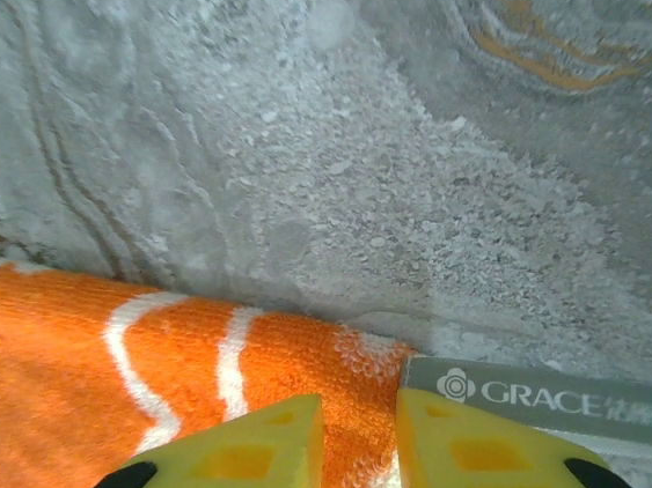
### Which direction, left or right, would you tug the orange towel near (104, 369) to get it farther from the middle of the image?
left

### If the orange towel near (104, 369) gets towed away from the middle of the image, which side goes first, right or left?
left

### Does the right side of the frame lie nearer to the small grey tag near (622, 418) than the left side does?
yes

